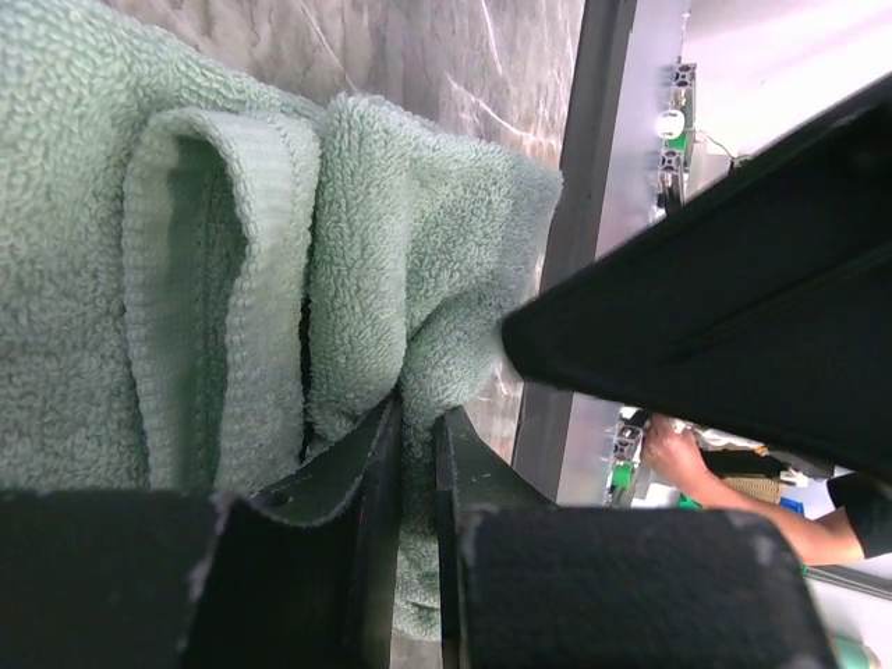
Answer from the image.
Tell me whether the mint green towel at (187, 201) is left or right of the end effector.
Left, that's it.
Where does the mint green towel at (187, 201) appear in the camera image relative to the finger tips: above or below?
The mint green towel at (187, 201) appears above the finger tips in the camera image.
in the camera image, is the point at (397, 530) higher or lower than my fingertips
In the camera image, the point at (397, 530) appears lower than the fingertips.
